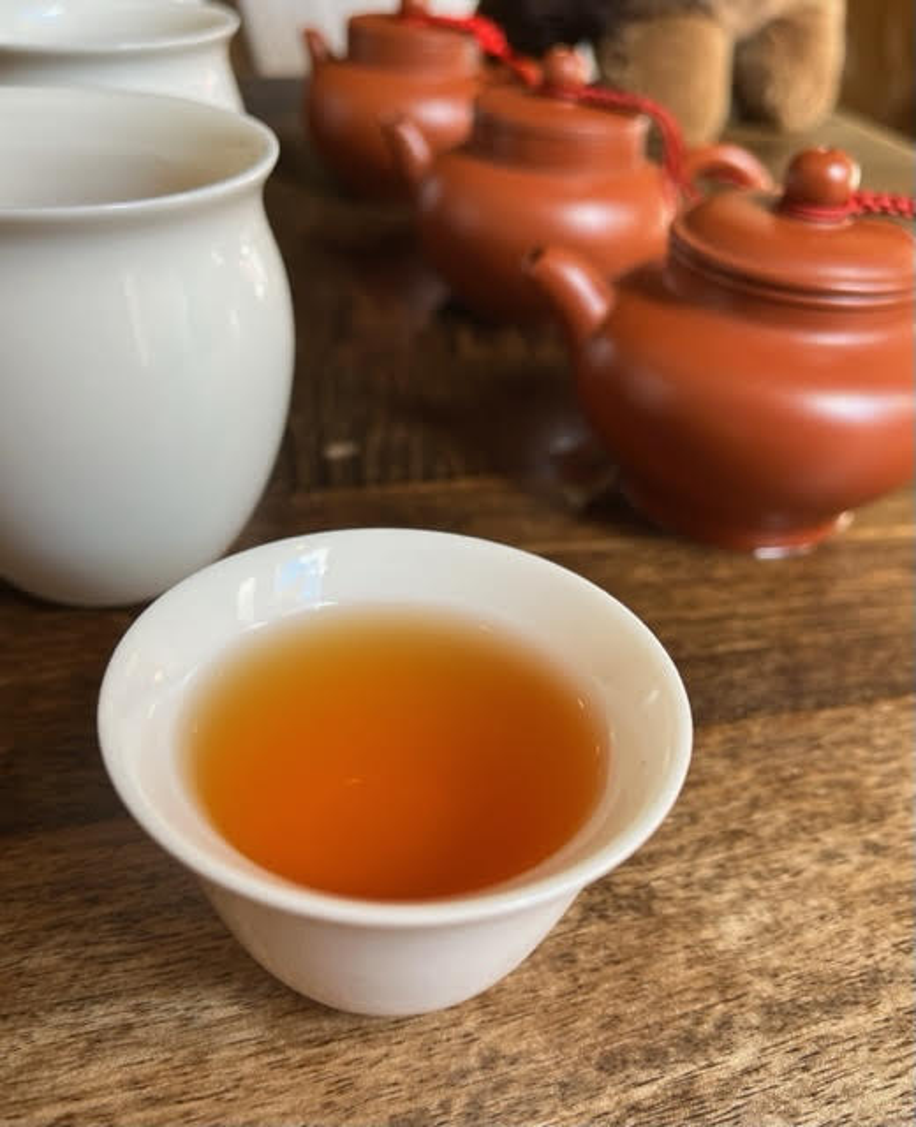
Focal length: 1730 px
From this vantage point, how far off is the small red clay teapot at pixel x=545, y=189 in centimeters? Answer in JSON.
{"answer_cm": 36.3}
From this vantage point, how far off is the teapot lid at pixel x=800, y=236 in centimeters? Answer in JSON.
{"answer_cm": 28.9}
From this vantage point, how far off is the teacup rim at pixel x=404, y=907 in centimeters? Answer in JSON.
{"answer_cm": 20.3}
From this vantage point, how far off is the red clay teapot at pixel x=751, y=361 in centimeters? Answer in JSON.
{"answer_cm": 29.2}
How long is the teacup rim at pixel x=404, y=907, measured along its longest visible side in centimeters? Answer in JSON.
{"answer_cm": 6.6}
